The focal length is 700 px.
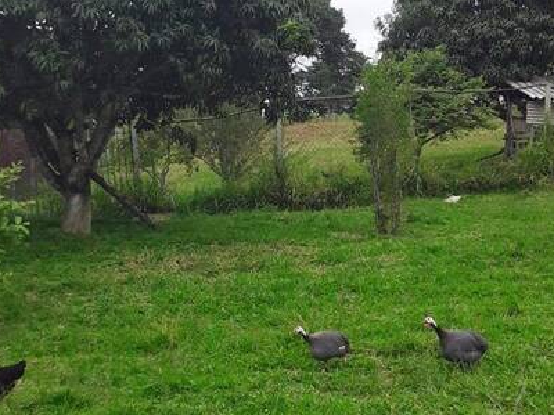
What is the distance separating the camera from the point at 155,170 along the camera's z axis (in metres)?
11.2

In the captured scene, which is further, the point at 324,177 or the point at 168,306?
the point at 324,177

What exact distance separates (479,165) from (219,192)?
4.54m

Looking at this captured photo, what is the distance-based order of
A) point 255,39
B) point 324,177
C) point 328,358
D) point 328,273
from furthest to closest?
1. point 324,177
2. point 255,39
3. point 328,273
4. point 328,358

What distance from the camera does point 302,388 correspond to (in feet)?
13.3

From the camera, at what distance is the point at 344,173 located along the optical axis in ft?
37.1

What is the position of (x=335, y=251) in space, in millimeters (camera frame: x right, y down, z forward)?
(643, 476, 7573)

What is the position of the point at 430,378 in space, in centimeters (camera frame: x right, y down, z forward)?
(91, 101, 408)

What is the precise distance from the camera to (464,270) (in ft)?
21.3

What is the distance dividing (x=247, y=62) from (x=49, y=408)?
5.38m

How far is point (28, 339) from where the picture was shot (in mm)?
5276

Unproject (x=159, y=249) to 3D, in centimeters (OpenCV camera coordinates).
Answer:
(-136, 49, 818)

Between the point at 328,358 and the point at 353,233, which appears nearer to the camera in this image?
the point at 328,358

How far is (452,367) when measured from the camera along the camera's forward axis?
4199 mm

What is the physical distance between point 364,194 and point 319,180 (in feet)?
2.53

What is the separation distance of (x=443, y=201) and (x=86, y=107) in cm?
557

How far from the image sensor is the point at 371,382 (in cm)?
408

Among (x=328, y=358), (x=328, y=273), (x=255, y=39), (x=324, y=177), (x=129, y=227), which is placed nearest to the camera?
(x=328, y=358)

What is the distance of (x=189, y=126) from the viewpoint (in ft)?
37.5

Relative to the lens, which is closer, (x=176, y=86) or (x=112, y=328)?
(x=112, y=328)

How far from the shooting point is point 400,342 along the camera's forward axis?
4.67 meters

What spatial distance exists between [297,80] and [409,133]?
1.66 meters

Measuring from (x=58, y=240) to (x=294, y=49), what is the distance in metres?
3.73
